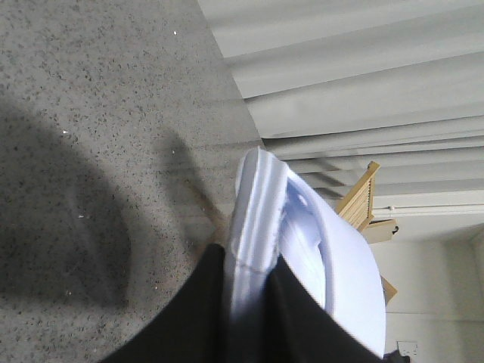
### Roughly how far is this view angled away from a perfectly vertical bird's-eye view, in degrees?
75

